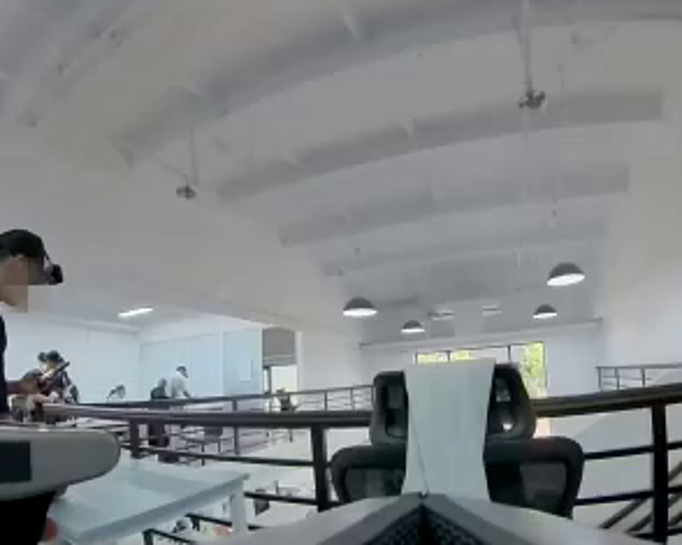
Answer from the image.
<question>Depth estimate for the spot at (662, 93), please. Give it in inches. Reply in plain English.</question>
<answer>From the lens, the spot at (662, 93) is about 102.3 in away.</answer>
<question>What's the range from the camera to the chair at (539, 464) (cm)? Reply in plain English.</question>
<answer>From where the picture was taken, the chair at (539, 464) is about 51.6 cm away.</answer>
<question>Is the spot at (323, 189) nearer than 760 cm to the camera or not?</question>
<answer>yes</answer>
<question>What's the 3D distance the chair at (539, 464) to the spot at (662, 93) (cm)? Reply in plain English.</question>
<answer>Measured in 3D, the distance from the chair at (539, 464) to the spot at (662, 93) is 429.2 cm.</answer>
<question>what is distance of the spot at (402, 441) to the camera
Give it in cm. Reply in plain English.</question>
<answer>From the viewpoint of this photo, the spot at (402, 441) is 62.4 cm away.</answer>
